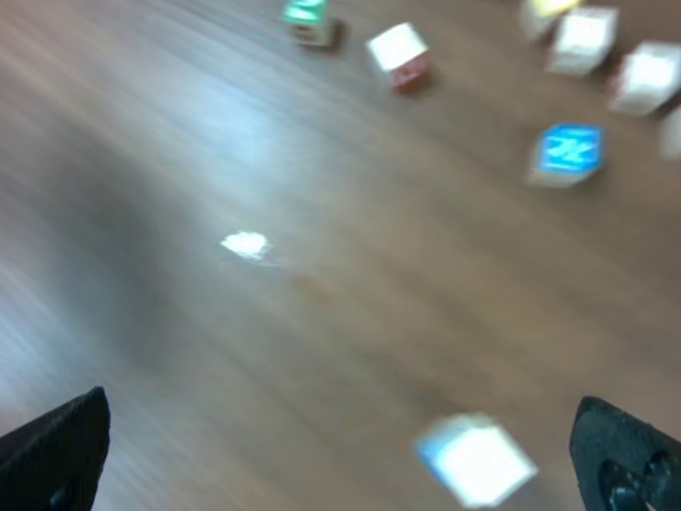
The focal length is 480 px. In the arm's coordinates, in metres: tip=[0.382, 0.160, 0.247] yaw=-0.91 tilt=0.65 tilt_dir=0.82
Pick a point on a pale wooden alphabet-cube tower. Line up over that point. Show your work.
Pale wooden alphabet-cube tower: pixel (649, 80)
Spot straight below the gripper: (386, 366)
Gap right in the picture ≈ 0.184 m
Gap up in the picture ≈ 0.193 m
Picture right, in the arm's axes = (cos(yaw), sin(yaw)) = (cos(-0.91), sin(-0.91)) = (0.614, -0.790)
Picture up, in the arm's axes = (-sin(yaw), cos(yaw)) = (0.790, 0.614)
Move = gap right · picture right + gap up · picture up = 0.184 · (0.614, -0.790) + 0.193 · (0.790, 0.614) = (0.265, -0.027) m
New position = tip + move = (0.382, 0.160) + (0.265, -0.027) = (0.647, 0.133) m
Distance to move = √(0.265² + (-0.027)²) = 0.266 m
Already lined up (within 0.02 m)? 0.266 ≥ 0.02, so no
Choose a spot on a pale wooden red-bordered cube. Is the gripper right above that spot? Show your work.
Pale wooden red-bordered cube: pixel (396, 47)
Spot straight below the gripper: (386, 366)
Gap right in the picture ≈ 0.013 m
Gap up in the picture ≈ 0.235 m
Picture right, in the arm's axes = (cos(yaw), sin(yaw)) = (cos(-0.91), sin(-0.91)) = (0.614, -0.790)
Picture up, in the arm's axes = (-sin(yaw), cos(yaw)) = (0.790, 0.614)
Move = gap right · picture right + gap up · picture up = 0.013 · (0.614, -0.790) + 0.235 · (0.790, 0.614) = (0.194, 0.134) m
New position = tip + move = (0.382, 0.160) + (0.194, 0.134) = (0.576, 0.294) m
Distance to move = √(0.194² + 0.134²) = 0.236 m
Lined up (within 0.02 m)? 0.236 ≥ 0.02, so no
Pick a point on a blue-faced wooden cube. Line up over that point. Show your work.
Blue-faced wooden cube: pixel (567, 154)
Spot straight below the gripper: (386, 366)
Gap right in the picture ≈ 0.127 m
Gap up in the picture ≈ 0.142 m
Picture right, in the arm's axes = (cos(yaw), sin(yaw)) = (cos(-0.91), sin(-0.91)) = (0.614, -0.790)
Picture up, in the arm's axes = (-sin(yaw), cos(yaw)) = (0.790, 0.614)
Move = gap right · picture right + gap up · picture up = 0.127 · (0.614, -0.790) + 0.142 · (0.790, 0.614) = (0.190, -0.013) m
New position = tip + move = (0.382, 0.160) + (0.190, -0.013) = (0.572, 0.147) m
Distance to move = √(0.190² + (-0.013)²) = 0.190 m
Already lined up (within 0.02 m)? 0.190 ≥ 0.02, so no
